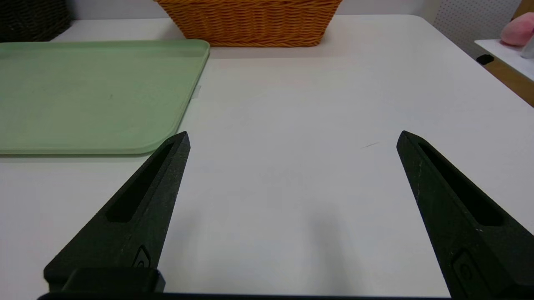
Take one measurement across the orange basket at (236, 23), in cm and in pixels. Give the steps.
Actual size ≈ 23.6 cm
Edges: (175, 23), (328, 23)
Size in pixels = 328 − 175 = 153 px
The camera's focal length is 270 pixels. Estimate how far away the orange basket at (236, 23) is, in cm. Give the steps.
Depth = focal length × actual size / size in pixels = 270 × 23.6 / 153 = 41.6 cm
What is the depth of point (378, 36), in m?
0.486
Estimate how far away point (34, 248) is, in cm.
19.0
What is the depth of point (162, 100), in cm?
33.5
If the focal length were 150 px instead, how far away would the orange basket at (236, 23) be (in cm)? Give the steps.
Depth = focal length × actual size / size in pixels = 150 × 23.6 / 153 = 23.1 cm
